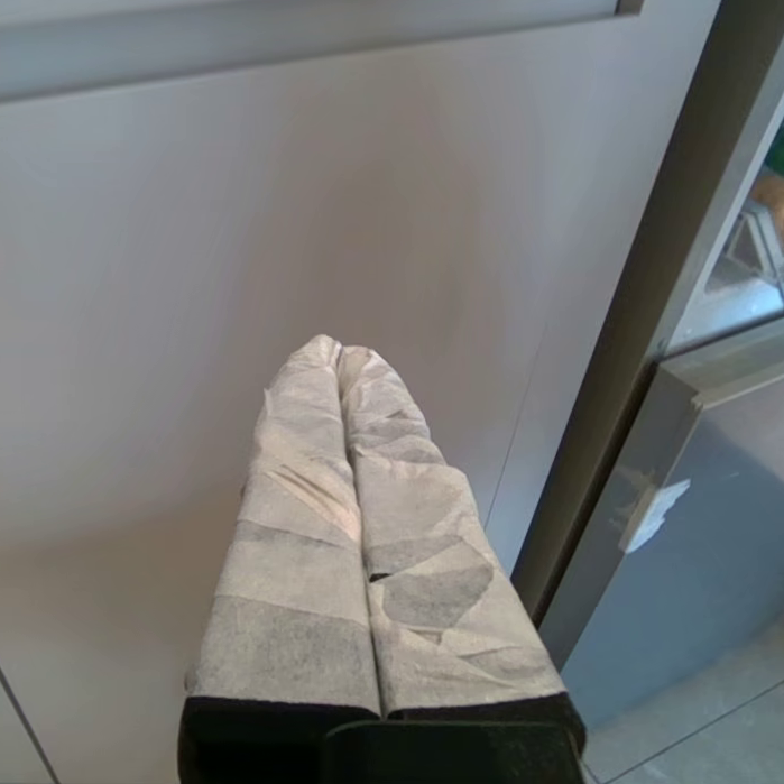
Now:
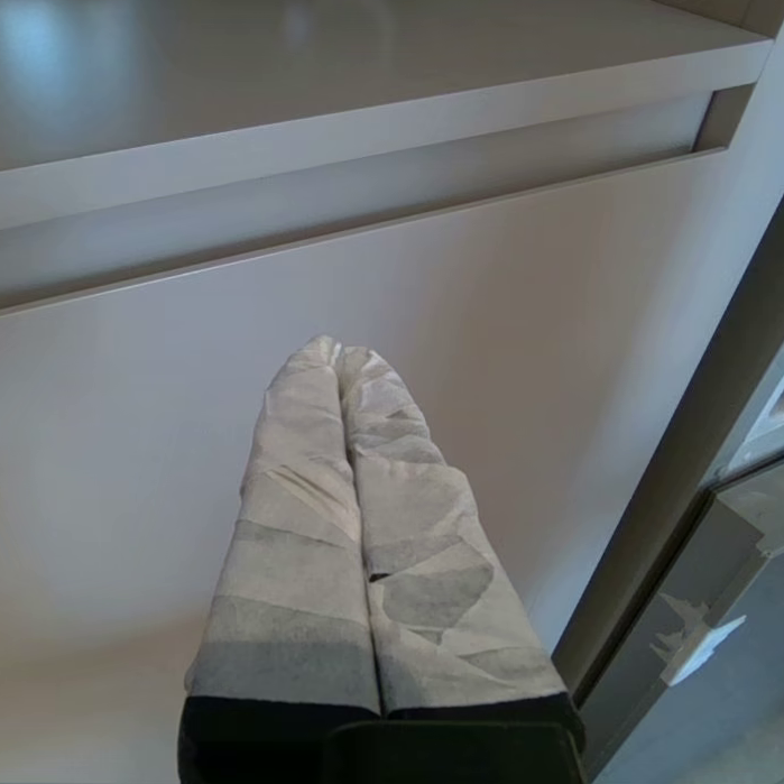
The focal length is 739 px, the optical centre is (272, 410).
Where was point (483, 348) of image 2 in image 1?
[437, 182]
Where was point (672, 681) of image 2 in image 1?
[628, 548]
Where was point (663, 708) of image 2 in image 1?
[624, 585]
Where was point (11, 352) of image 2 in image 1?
[53, 126]
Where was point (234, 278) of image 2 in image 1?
[227, 81]
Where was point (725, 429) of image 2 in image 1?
[664, 300]
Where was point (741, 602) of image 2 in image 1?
[683, 462]
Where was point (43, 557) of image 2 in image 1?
[71, 335]
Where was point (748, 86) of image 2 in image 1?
out of view
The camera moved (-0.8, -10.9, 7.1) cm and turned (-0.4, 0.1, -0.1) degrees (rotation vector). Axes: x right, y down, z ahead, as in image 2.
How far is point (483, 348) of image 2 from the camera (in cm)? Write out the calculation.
Same point in image 1: (437, 182)
Lens distortion: small
Corrected for the turn = (437, 182) rotated by (0.4, -0.1, 0.1) degrees = (436, 177)
Disparity in y = 177 − 348 = -171 px
Pixels from centre = 177 − 410 = -233 px
Depth = (focal length × move down − pixels from centre × move ahead) ÷ disparity = (739 × (-10.9) − (-233) × 7.1) ÷ (-171) = (-8055.1 − (-1654.3)) ÷ (-171) = -6400.8 ÷ (-171) = 37.4 cm
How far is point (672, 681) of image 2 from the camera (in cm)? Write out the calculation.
Same point in image 1: (628, 548)
Lens distortion: small
Corrected for the turn = (628, 548) rotated by (0.4, -0.1, 0.1) degrees = (626, 543)
Disparity in y = 543 − 681 = -138 px
Pixels from centre = 543 − 410 = 133 px
Depth = (focal length × move down − pixels from centre × move ahead) ÷ disparity = (739 × (-10.9) − 133 × 7.1) ÷ (-138) = (-8055.1 − 944.3) ÷ (-138) = -8999.4 ÷ (-138) = 65.2 cm
